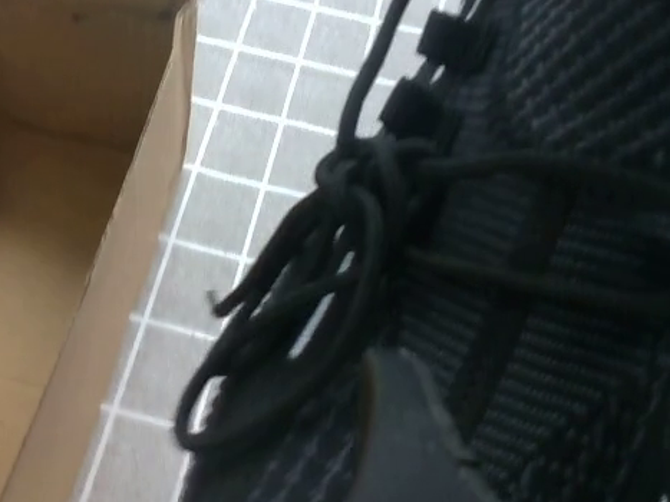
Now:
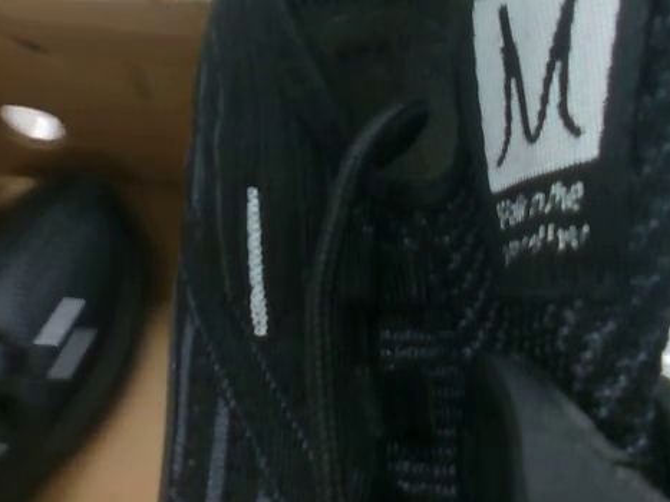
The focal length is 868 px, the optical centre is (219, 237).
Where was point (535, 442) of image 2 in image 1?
on the gripper
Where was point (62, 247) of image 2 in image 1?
out of view
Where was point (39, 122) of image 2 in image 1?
out of view
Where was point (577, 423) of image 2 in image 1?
on the gripper
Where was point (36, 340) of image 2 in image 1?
out of view
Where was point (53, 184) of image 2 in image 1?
out of view
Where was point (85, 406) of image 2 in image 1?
out of view
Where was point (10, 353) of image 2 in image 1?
out of view
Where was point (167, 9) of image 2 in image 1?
out of view
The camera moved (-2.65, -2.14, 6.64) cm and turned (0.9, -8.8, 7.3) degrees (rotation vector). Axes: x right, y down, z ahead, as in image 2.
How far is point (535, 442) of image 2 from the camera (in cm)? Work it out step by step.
In image 1: it moves with the camera, so can't triangulate
Depth ≈ 9.2 cm
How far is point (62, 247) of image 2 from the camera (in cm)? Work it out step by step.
In image 1: out of view, so can't triangulate
Depth ≈ 34.6 cm
